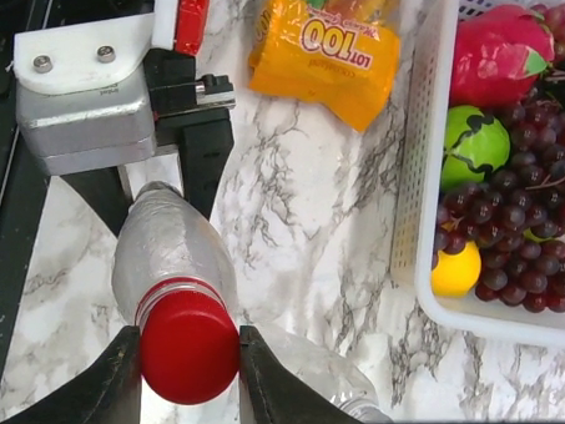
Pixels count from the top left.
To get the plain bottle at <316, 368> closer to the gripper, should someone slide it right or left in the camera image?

left

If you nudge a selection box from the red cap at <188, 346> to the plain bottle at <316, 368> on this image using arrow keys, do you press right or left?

right

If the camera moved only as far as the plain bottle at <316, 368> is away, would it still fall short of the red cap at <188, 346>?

no

